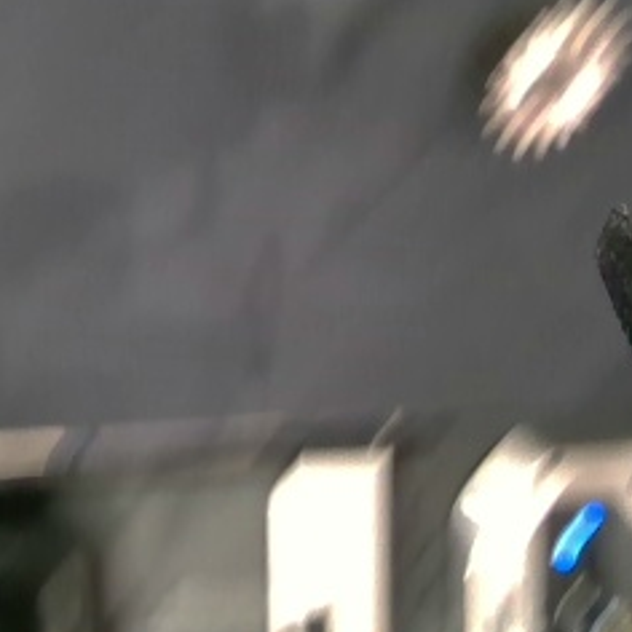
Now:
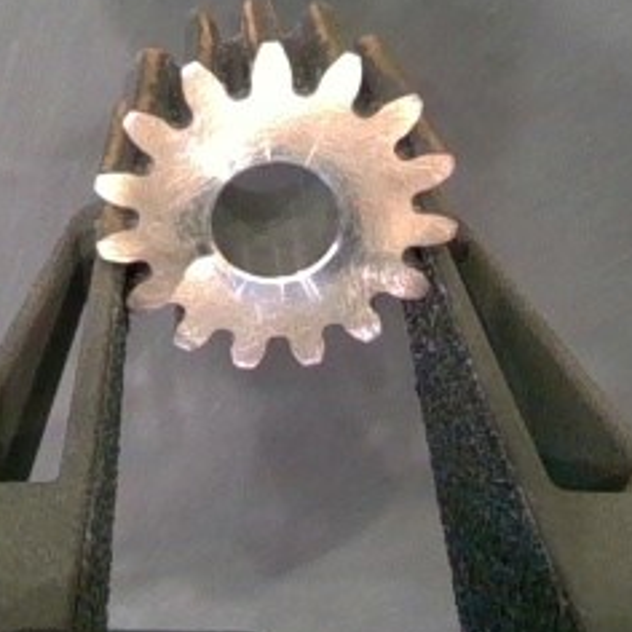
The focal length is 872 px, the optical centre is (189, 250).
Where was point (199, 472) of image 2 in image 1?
[478, 189]
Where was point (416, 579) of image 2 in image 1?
[561, 272]
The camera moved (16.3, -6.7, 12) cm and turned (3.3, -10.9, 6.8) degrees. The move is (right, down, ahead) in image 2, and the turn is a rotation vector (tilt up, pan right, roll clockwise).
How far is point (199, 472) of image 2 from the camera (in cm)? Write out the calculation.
Match in image 1: (478, 189)
Lens distortion: small
Corrected for the turn = (478, 189) rotated by (-3.3, 10.9, -6.8) degrees = (668, 189)
Disparity in x = 668 − 199 = 469 px
Pixels from centre = 668 − 189 = 479 px
Depth = (focal length × move right − pixels from centre × move ahead) / disparity = (872 × 16.3 − 479 × 12) / 469 = (14213.6 − 5748) / 469 = 8465.6 / 469 = 18.1 cm
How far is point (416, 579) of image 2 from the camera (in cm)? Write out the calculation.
Match in image 1: (561, 272)
Lens distortion: small
Corrected for the turn = (561, 272) rotated by (-3.3, 10.9, -6.8) degrees = (781, 268)
Disparity in x = 781 − 416 = 365 px
Pixels from centre = 781 − 189 = 592 px
Depth = (focal length × move right − pixels from centre × move ahead) / disparity = (872 × 16.3 − 592 × 12) / 365 = (14213.6 − 7104) / 365 = 7109.6 / 365 = 19.5 cm
